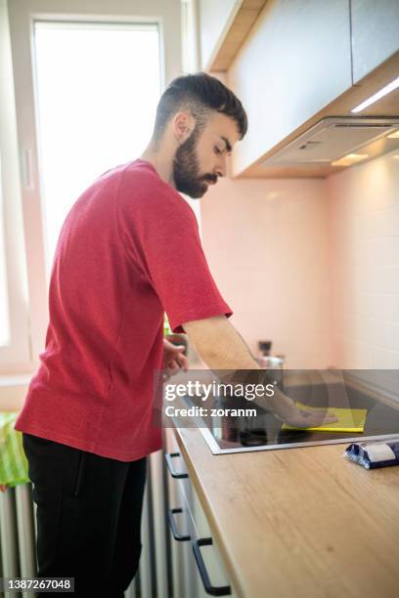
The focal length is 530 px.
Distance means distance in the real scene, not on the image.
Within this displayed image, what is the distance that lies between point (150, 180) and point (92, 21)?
3.87ft

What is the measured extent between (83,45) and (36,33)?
0.16 m

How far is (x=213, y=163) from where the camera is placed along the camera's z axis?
1183 millimetres

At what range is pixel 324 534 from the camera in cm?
70

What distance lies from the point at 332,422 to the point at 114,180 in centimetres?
68

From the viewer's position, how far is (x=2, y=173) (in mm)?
1858

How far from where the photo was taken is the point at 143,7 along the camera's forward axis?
6.04ft

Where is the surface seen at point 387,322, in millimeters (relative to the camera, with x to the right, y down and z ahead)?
(514, 65, 1440)

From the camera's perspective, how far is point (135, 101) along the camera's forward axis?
189cm

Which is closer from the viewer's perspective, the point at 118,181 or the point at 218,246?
the point at 118,181

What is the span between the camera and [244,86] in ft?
4.94

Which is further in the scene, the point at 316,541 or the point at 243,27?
the point at 243,27

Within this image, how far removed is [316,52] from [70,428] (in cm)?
86

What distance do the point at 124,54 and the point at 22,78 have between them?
371 millimetres

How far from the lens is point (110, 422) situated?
1070mm

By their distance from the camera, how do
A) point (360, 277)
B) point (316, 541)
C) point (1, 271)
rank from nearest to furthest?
1. point (316, 541)
2. point (360, 277)
3. point (1, 271)

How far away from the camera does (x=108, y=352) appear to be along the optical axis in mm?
1055

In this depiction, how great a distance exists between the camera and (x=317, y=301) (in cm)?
184

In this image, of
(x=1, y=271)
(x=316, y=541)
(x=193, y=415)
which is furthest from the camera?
(x=1, y=271)

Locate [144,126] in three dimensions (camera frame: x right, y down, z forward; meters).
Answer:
(-0.20, -0.62, 1.90)

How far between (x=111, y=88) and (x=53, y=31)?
0.27 meters

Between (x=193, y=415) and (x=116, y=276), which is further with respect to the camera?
(x=193, y=415)

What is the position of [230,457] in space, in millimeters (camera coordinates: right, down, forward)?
(58, 302, 1002)
